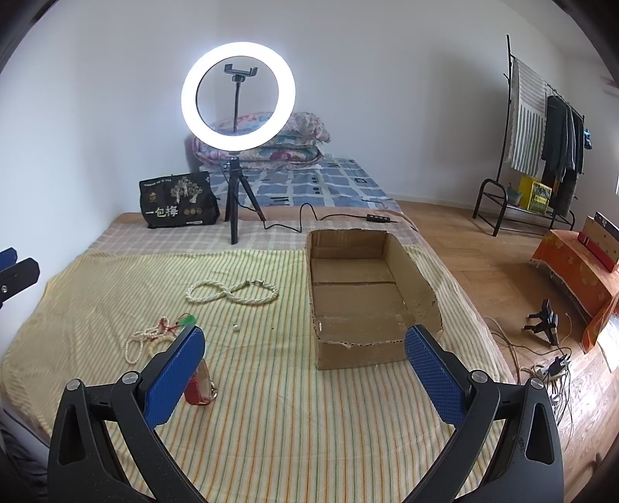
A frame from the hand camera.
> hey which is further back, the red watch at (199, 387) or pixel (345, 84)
Pixel (345, 84), by depth.
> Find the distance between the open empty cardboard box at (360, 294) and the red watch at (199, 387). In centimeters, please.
About 28 centimeters.
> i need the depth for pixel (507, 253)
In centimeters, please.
I'd estimate 121 centimeters.
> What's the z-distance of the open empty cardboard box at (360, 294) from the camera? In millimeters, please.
Its depth is about 391 millimeters.
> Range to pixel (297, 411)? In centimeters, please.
23 centimeters from the camera.
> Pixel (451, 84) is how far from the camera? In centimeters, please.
128 centimeters, roughly.
